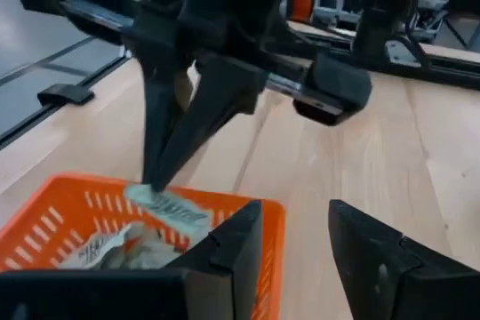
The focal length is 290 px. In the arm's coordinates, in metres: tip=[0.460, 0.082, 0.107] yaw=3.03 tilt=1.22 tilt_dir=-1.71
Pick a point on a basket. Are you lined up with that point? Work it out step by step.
Basket: at (78, 207)
Going straight down, the gripper lands at: (278, 284)
Error right in the picture: about -0.135 m
Error up in the picture: about 0.058 m
Picture right, in the arm's axes = (cos(yaw), sin(yaw)) = (cos(3.03), sin(3.03)) = (-0.994, 0.111)
Picture up, in the arm's axes = (-sin(yaw), cos(yaw)) = (-0.111, -0.994)
Move = error right * picture right + error up * picture up = -0.135 * (-0.994, 0.111) + 0.058 * (-0.111, -0.994) = (0.128, -0.073) m
Goal = tip + move = (0.460, 0.082) + (0.128, -0.073) = (0.588, 0.009) m
Length of the move = sqrt(0.128^2 + (-0.073)^2) = 0.147 m
Lined up (within 0.02 m)? 0.147 >= 0.02, so no
